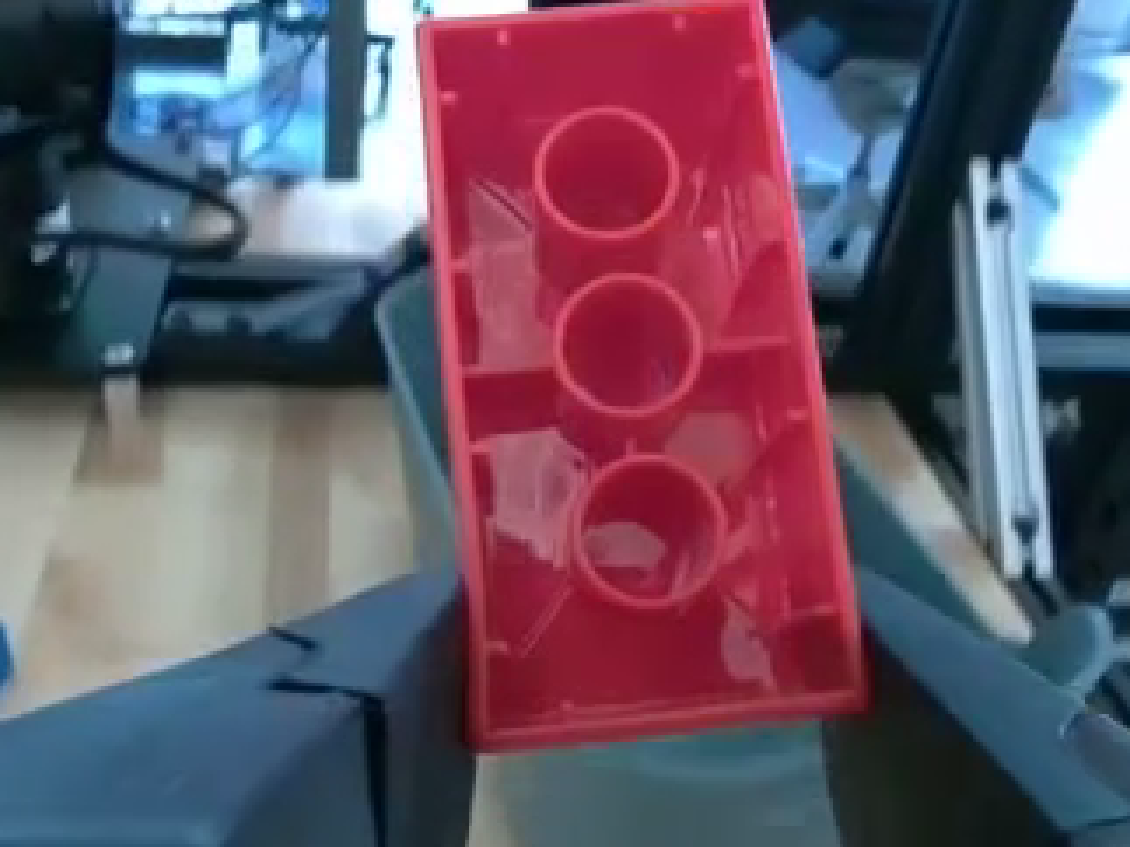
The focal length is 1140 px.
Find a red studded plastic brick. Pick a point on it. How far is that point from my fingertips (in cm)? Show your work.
Where the fingertips would meet: pixel (641, 627), depth ≈ 11.0 cm
Red studded plastic brick: pixel (631, 348), depth ≈ 10.0 cm
Ahead = object depth − fingertip depth = 10.0 − 11.0 = -1.0 cm
Right of the fingertips ≈ -0.2 cm
Down from the fingertips ≈ -2.6 cm
Total distance = √(ahead² + right² + down²) = √((-1.0)² + (-0.2)² + (-2.6)²) = 2.8 cm
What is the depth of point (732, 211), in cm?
10.1
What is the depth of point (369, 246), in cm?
53.0
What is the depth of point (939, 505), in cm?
42.0
